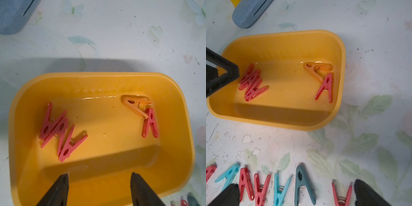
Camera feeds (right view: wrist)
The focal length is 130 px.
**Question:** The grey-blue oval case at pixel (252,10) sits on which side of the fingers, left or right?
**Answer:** Horizontally, the grey-blue oval case at pixel (252,10) is offset from the gripper to the left.

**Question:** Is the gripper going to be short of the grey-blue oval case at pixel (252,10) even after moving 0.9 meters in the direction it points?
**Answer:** Nope.

